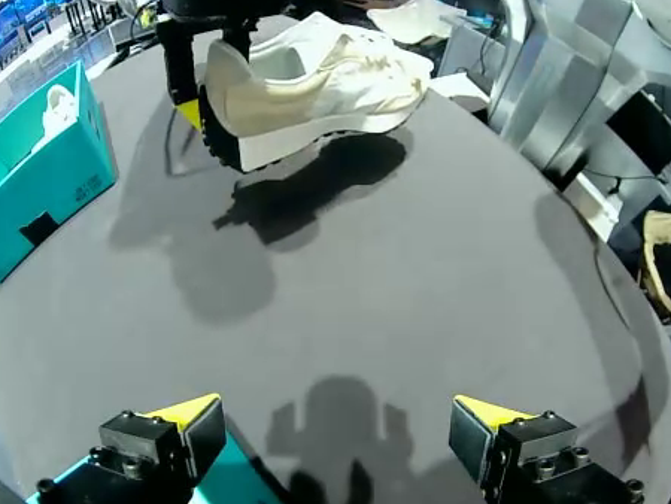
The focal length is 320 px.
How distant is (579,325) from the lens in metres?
0.33

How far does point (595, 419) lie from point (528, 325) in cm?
17.3

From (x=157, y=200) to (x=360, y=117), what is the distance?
294mm

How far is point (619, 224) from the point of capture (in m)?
0.73

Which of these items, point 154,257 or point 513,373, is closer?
point 513,373

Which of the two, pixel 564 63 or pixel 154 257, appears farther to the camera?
pixel 564 63

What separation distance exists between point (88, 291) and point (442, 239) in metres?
0.47

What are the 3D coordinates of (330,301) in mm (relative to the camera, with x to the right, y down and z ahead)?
(-6, 53, 332)

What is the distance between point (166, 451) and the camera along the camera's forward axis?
2.30 inches

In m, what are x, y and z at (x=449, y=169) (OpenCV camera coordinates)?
(0.171, -0.129, 0.448)

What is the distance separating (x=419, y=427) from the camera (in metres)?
0.27

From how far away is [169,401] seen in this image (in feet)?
0.87

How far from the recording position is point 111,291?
1.054ft

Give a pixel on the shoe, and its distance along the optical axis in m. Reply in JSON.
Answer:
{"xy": [310, 81], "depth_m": 0.242}

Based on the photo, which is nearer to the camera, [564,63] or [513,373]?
[513,373]

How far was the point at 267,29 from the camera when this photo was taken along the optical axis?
72.6 centimetres

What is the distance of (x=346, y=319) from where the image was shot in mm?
323

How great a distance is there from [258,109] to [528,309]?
0.37 metres
